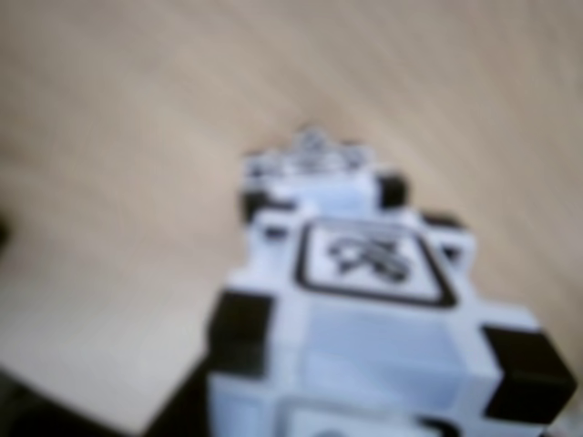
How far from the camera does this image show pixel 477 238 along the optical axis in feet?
0.581

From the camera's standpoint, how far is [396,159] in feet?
0.514

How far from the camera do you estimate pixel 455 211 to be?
0.557 feet

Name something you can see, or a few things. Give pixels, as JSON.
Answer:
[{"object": "top cube", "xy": [364, 309]}, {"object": "table", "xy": [136, 137]}]
